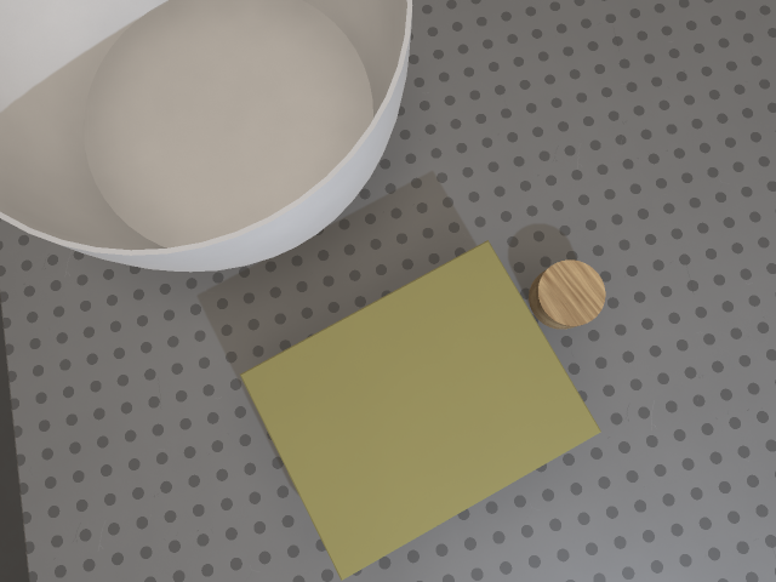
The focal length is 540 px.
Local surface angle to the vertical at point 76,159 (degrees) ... 23
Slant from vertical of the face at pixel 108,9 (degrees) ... 21
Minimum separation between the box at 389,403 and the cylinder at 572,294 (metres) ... 0.012
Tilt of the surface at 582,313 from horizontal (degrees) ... 0
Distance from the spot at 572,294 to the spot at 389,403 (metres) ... 0.120
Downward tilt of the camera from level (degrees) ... 81
